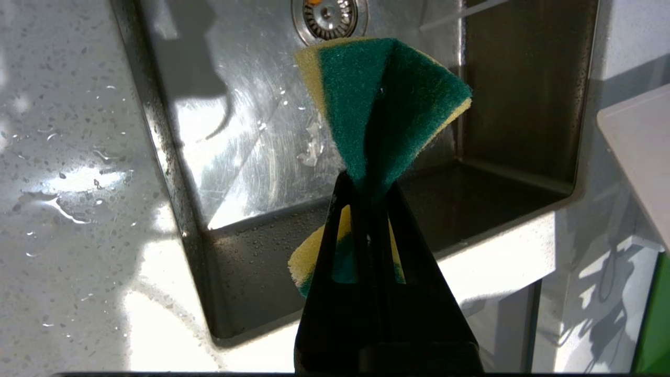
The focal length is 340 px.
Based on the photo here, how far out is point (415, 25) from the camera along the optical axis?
53.6 cm

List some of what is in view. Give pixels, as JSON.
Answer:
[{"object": "yellow-green sponge", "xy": [379, 104]}]

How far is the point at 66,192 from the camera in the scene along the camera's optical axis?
0.203 metres

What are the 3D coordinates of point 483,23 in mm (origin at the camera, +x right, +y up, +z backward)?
(231, 263, -527)

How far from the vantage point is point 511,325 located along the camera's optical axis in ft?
2.061

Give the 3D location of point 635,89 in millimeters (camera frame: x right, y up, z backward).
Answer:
(396, 136, -447)

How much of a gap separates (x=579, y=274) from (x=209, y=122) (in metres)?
0.585

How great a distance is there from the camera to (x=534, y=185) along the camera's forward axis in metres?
0.516

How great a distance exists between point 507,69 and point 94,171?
54.3 centimetres

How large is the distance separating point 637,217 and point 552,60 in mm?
311

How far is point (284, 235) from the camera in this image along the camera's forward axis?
1.490 ft

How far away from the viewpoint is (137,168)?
219mm

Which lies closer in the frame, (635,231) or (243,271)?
(243,271)

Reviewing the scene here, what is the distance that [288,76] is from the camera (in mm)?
466

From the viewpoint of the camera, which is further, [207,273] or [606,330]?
[606,330]

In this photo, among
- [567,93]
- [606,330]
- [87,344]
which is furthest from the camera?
[606,330]

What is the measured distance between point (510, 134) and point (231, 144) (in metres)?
0.427

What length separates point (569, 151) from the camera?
18.49 inches
